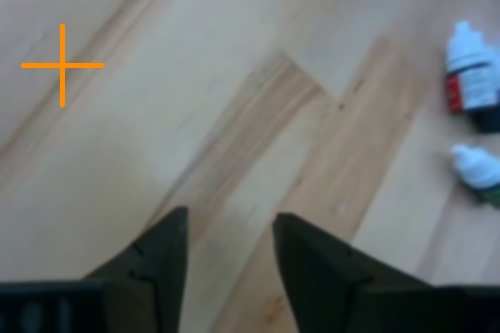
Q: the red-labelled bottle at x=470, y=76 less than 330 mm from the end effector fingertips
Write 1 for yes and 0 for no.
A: 1
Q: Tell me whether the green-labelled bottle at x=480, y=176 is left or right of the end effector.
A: It's right for the green-labelled bottle at x=480, y=176.
